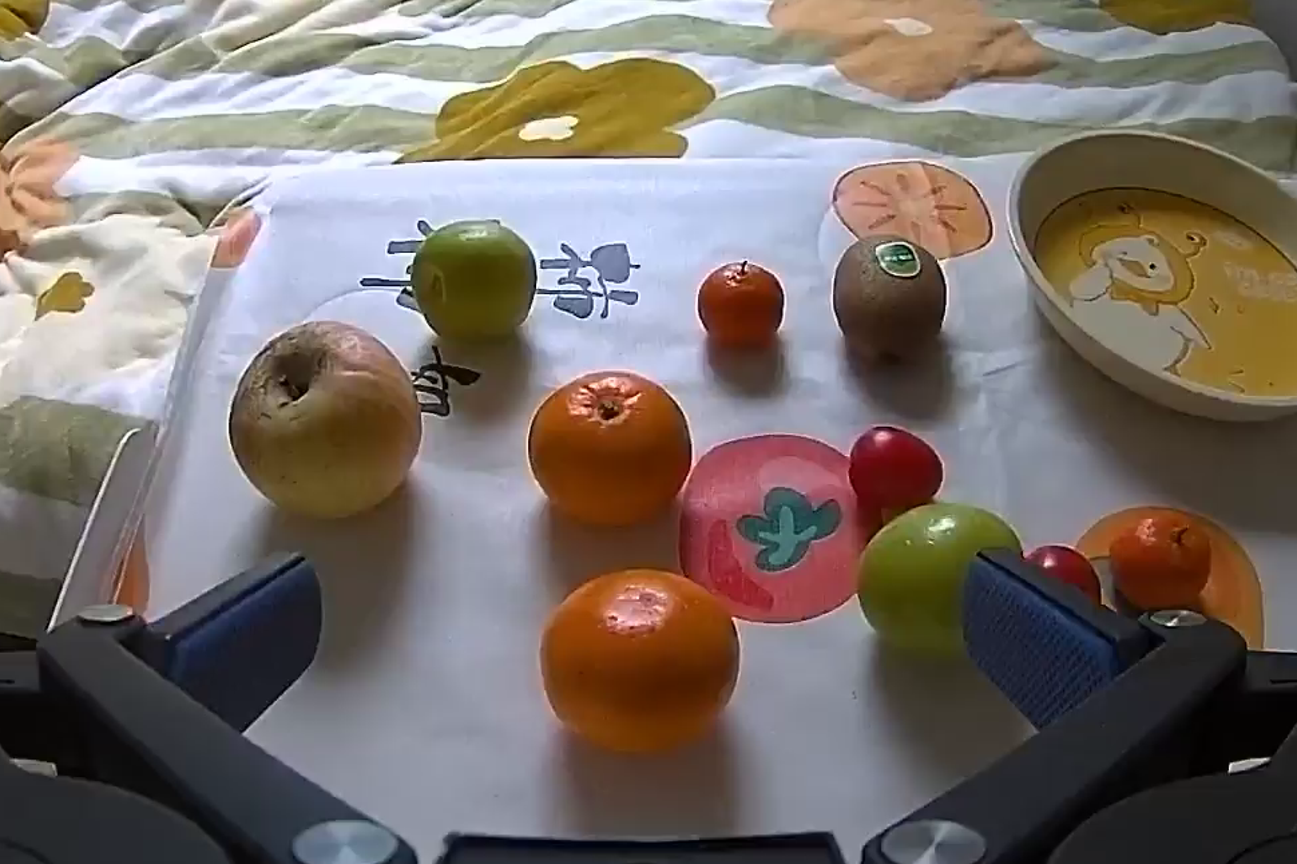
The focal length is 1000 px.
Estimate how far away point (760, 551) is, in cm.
35.6
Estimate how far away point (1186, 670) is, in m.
0.084
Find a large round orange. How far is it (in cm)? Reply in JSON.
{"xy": [638, 658], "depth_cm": 28.0}
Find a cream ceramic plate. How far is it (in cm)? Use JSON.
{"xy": [1188, 278], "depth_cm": 44.6}
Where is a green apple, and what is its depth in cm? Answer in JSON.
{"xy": [912, 567], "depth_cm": 30.3}
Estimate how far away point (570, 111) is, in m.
0.886
